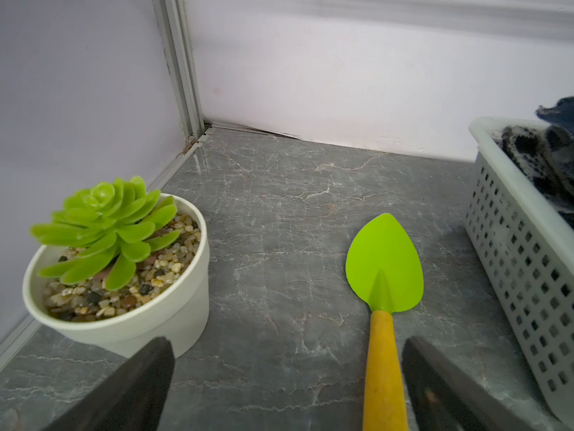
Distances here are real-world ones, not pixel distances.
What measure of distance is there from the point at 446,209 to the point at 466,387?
292 millimetres

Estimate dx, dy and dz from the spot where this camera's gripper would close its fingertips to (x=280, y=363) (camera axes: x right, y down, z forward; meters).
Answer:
(-0.003, 0.054, 0.085)

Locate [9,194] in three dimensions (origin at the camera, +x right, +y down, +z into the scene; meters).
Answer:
(-0.245, -0.017, 0.207)

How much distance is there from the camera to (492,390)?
0.178m

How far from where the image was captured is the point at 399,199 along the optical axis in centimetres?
32.1

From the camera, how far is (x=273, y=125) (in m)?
0.444

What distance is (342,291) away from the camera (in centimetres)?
22.4

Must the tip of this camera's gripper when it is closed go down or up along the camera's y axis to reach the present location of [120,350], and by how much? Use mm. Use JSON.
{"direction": "down", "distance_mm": 23}

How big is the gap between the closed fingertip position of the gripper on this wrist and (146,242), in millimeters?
97

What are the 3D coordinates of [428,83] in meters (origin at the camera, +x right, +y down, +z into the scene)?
(0.216, -0.190, 0.371)

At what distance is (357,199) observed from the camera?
31.8 cm

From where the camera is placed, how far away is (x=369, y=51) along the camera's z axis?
0.356m

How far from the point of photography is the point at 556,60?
332 millimetres

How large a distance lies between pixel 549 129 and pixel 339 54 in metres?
0.274

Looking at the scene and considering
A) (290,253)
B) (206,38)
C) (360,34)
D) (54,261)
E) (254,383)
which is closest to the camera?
(54,261)

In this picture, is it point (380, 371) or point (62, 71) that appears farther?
point (62, 71)

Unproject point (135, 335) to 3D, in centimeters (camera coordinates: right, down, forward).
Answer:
(-7.9, 5.8, 12.5)

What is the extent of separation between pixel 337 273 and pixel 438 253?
0.383ft

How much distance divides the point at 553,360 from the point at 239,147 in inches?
15.61

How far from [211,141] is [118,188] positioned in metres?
0.296

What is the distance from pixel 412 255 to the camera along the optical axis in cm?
24.4

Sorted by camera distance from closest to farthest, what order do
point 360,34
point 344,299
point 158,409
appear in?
point 158,409 < point 344,299 < point 360,34

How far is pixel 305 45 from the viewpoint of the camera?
1.185ft

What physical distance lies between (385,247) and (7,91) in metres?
0.366

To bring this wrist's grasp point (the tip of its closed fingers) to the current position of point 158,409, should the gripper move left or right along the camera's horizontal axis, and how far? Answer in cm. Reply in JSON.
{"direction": "left", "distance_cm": 4.5}

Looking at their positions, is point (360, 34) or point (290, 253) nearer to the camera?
point (290, 253)

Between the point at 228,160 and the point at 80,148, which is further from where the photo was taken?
the point at 228,160
